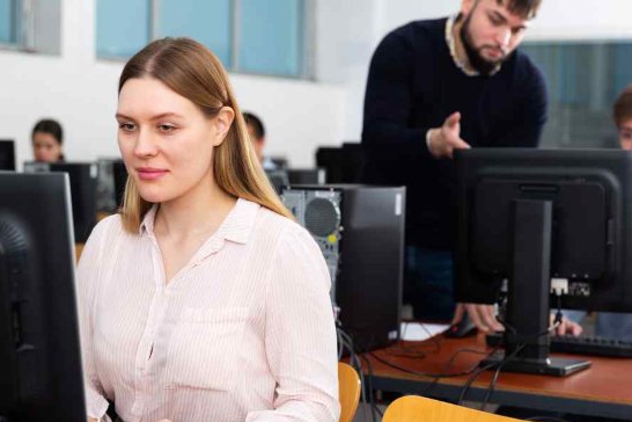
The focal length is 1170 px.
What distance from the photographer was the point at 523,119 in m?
3.30

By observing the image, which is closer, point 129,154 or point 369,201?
point 129,154

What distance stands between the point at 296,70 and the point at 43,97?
10.5ft

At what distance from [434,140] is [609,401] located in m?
0.96

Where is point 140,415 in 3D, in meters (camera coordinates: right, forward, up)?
(-0.27, 1.83, -0.32)

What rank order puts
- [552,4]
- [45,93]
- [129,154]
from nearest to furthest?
[129,154] < [45,93] < [552,4]

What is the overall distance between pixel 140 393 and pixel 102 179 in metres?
4.97

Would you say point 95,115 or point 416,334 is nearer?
point 416,334

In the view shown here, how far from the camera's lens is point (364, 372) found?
2.48 meters

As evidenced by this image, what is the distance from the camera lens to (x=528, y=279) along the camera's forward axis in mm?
2498

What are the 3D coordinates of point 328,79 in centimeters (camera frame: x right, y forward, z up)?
(10, 962, 108)

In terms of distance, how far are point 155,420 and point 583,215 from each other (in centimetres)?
111

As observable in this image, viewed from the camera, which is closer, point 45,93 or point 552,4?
point 45,93

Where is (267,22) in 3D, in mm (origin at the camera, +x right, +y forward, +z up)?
(-379, 9207, 1484)

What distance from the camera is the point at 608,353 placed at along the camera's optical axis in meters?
2.66

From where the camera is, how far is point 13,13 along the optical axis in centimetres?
688

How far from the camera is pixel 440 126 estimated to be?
3.24 m

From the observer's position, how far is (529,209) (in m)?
2.48

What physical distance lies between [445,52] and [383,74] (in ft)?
0.60

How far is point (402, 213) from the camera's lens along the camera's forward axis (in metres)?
2.86

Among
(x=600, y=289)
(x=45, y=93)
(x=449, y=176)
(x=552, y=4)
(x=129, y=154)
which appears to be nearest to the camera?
(x=129, y=154)

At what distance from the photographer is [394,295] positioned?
9.27 feet

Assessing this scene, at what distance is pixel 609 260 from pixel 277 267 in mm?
979
